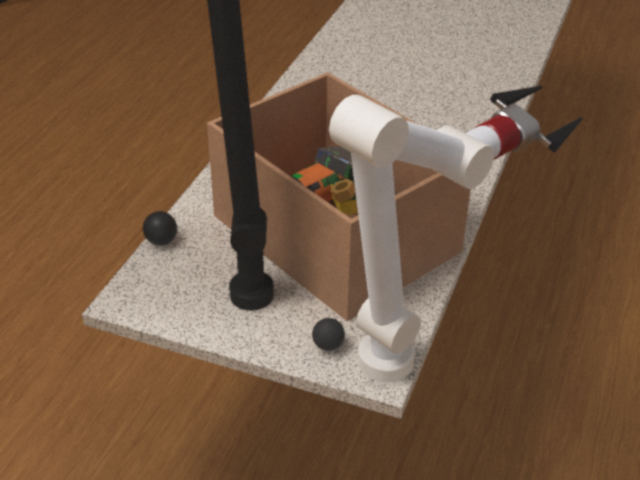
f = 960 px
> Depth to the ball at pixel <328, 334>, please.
160 cm
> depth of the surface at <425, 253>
176 cm
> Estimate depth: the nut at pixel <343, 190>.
170 cm
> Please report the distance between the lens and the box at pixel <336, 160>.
178 cm
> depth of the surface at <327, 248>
164 cm
